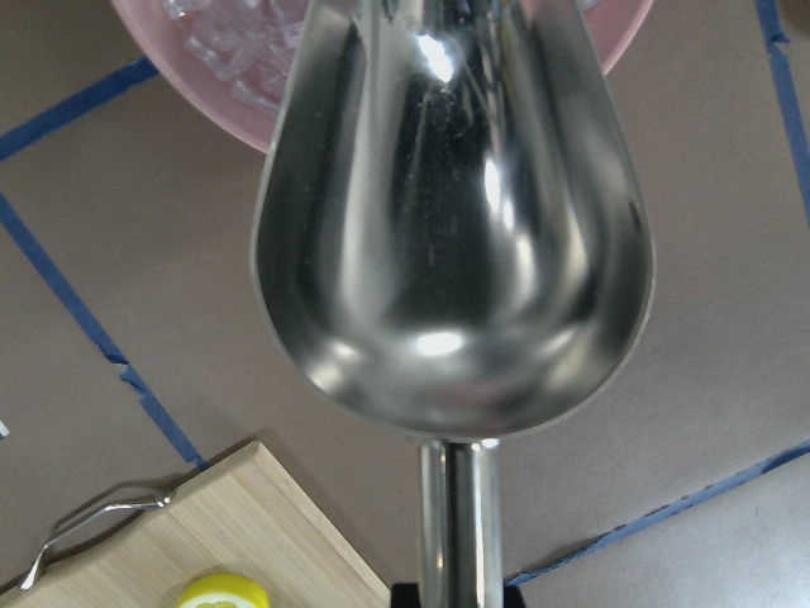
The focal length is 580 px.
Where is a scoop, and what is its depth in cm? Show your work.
Position in the image: (453, 250)
Edges: (265, 304), (647, 304)
Size in pixels = 647 - 265 = 382 px
True size ≈ 8.8 cm
Distance = focal length * true size / size in pixels = 580 * 8.8 / 382 = 13.4 cm
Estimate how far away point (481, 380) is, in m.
0.122
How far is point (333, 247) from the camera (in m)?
0.127
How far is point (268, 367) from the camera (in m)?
0.345
